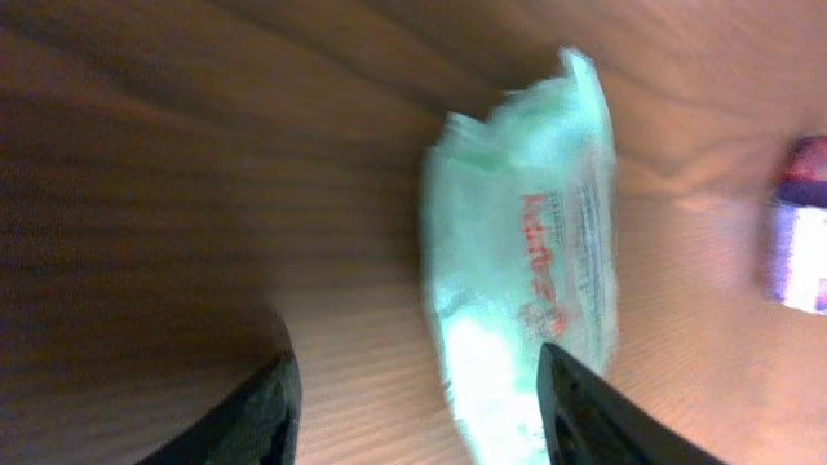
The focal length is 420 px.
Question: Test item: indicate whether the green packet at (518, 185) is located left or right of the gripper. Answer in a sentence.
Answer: With the gripper as reference, the green packet at (518, 185) sits to the right.

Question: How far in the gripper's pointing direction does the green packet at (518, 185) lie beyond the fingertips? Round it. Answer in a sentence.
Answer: The green packet at (518, 185) lies ahead of the gripper tips, along the gripper axis, by 4 cm.

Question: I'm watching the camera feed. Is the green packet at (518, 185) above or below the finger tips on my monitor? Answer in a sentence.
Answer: In the shot, the green packet at (518, 185) is above the finger tips.

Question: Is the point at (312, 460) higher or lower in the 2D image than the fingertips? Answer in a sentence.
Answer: The point at (312, 460) is lower in the 2D image.

